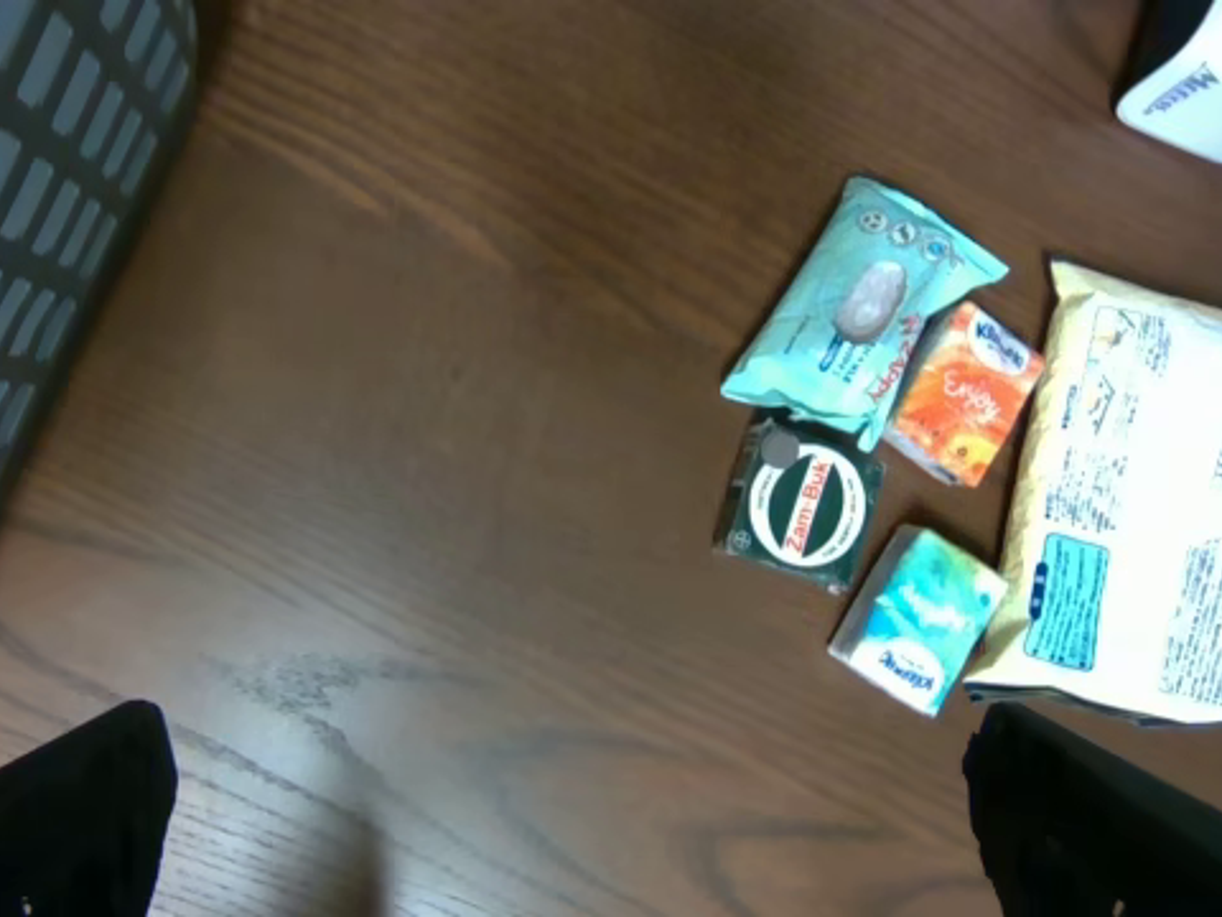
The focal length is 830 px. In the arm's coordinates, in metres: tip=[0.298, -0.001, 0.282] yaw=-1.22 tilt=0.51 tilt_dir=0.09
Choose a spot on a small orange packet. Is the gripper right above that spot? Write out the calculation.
Small orange packet: at (973, 380)
Going straight down, the gripper lands at: (470, 553)
Gap right in the image ≈ 0.228 m
Gap up in the image ≈ 0.084 m
Image right, in the arm's axes = (cos(yaw), sin(yaw)) = (cos(-1.22), sin(-1.22)) = (0.344, -0.939)
Image up, in the arm's axes = (-sin(yaw), cos(yaw)) = (0.939, 0.344)
Move = gap right · image right + gap up · image up = 0.228 · (0.344, -0.939) + 0.084 · (0.939, 0.344) = (0.157, -0.185) m
Goal = tip + move = (0.298, -0.001) + (0.157, -0.185) = (0.455, -0.186) m
Length of the move = √(0.157² + (-0.185)²) = 0.243 m
Lined up (within 0.02 m)? 0.243 ≥ 0.02, so no
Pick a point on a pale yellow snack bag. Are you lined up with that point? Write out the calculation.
Pale yellow snack bag: at (1154, 497)
Going straight down, the gripper lands at: (470, 553)
Gap right in the image ≈ 0.314 m
Gap up in the image ≈ 0.031 m
Image right, in the arm's axes = (cos(yaw), sin(yaw)) = (cos(-1.22), sin(-1.22)) = (0.344, -0.939)
Image up, in the arm's axes = (-sin(yaw), cos(yaw)) = (0.939, 0.344)
Move = gap right · image right + gap up · image up = 0.314 · (0.344, -0.939) + 0.031 · (0.939, 0.344) = (0.137, -0.284) m
Goal = tip + move = (0.298, -0.001) + (0.137, -0.284) = (0.435, -0.285) m
Length of the move = √(0.137² + (-0.284)²) = 0.315 m
Lined up (within 0.02 m)? 0.315 ≥ 0.02, so no
